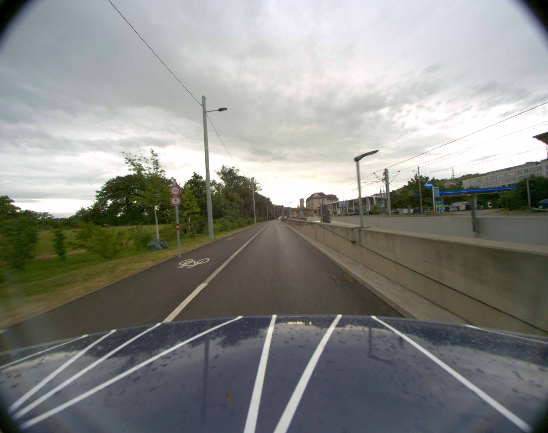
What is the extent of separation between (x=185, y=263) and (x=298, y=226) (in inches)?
528

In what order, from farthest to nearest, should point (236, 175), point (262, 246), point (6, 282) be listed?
1. point (236, 175)
2. point (262, 246)
3. point (6, 282)

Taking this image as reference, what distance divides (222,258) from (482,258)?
14.3 m

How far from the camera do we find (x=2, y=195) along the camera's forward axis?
53.9 meters

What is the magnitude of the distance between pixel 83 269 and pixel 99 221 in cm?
8431

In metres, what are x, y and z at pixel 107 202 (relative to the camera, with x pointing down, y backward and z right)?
(-6.55, -76.45, -66.48)

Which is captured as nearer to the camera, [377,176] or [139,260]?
[139,260]

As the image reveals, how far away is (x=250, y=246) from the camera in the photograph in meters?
11.5

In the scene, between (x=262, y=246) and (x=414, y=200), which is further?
(x=414, y=200)

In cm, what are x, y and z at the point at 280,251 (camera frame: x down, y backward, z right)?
(162, -954, 26)

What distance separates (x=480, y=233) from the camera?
11.0m

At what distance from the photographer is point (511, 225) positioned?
9.49m

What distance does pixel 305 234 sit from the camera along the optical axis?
15026 mm

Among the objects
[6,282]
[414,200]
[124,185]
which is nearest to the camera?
[6,282]

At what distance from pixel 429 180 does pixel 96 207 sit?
351ft

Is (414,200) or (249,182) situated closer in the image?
(414,200)

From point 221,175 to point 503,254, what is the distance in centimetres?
6258

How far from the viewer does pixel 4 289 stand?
5208 millimetres

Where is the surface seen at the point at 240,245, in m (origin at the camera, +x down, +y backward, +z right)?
(1.60, -11.45, -2.08)

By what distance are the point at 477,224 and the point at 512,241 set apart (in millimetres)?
1759

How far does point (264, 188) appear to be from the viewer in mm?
79236

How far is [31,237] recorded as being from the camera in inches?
361

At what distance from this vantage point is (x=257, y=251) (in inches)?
381
